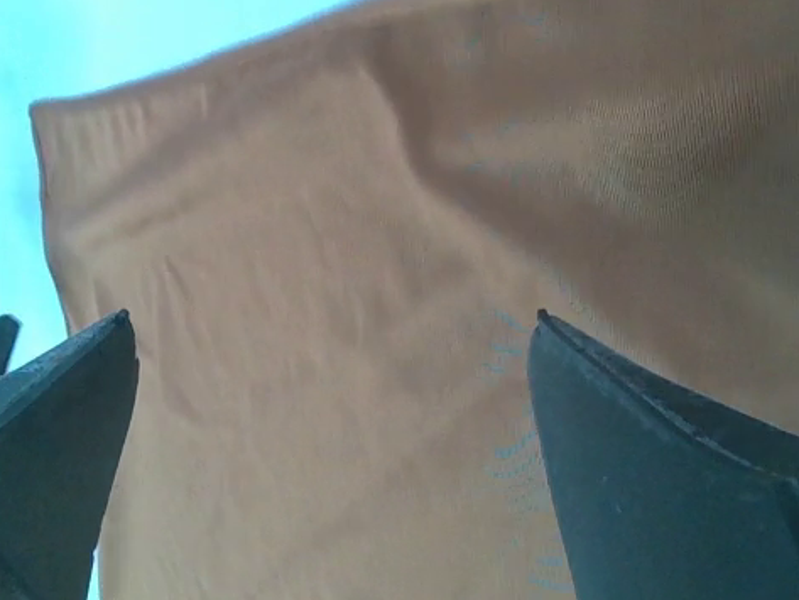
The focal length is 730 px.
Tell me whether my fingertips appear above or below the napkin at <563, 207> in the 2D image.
below

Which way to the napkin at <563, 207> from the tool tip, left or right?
right

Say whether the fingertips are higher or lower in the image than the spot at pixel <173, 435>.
higher

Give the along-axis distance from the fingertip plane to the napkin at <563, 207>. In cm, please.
3.4

